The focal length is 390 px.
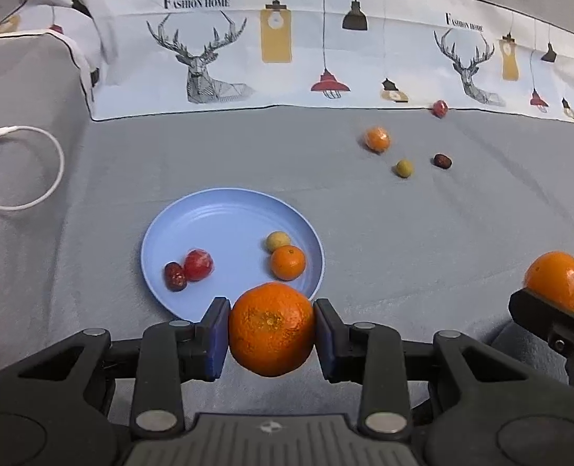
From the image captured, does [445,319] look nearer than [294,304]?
No

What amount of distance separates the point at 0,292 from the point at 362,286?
1.218ft

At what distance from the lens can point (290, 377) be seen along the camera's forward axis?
36.1 centimetres

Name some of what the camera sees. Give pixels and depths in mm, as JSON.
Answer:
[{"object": "blue plate", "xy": [201, 212], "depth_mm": 467}, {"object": "grey bedspread", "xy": [469, 230], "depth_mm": 522}]

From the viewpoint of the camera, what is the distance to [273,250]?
440mm

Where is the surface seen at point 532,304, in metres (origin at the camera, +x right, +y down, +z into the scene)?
(0.118, 0.036, 0.158)

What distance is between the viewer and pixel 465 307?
1.431ft

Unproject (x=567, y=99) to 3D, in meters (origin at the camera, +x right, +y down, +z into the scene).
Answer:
(0.837, -0.380, 0.886)

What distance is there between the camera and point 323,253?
467 mm

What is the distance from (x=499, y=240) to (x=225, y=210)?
39.3 centimetres

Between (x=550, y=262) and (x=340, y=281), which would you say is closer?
(x=550, y=262)

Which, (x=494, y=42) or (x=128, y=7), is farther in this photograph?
(x=494, y=42)

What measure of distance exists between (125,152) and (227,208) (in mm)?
202

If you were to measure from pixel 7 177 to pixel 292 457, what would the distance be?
36.7 cm

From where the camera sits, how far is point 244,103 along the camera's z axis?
0.665 meters

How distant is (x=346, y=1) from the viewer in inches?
27.03

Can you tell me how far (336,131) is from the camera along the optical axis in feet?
2.107

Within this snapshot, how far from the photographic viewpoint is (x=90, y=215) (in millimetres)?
453
